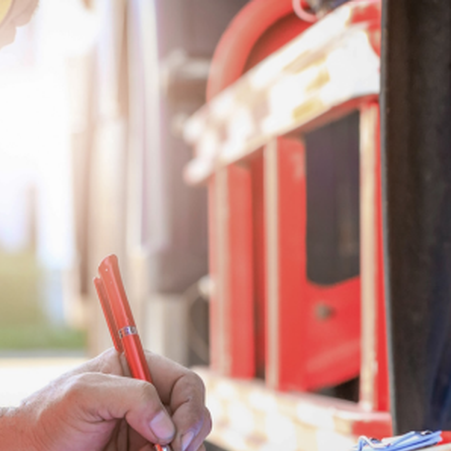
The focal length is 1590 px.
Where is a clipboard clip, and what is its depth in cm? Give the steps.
Location: (388, 442)
Endpoints: (348, 450), (430, 435)
Size in pixels = sqrt((430 - 348)^2 + (450 - 435)^2) = 83 px
Real size: about 5.5 cm
Distance = focal length * real size / size in pixels = 1590 * 5.5 / 83 = 105.4 cm
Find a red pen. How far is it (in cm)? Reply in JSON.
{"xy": [127, 338], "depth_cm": 106.1}
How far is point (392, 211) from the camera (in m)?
1.145
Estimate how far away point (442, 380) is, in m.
1.154
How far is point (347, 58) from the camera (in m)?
1.234
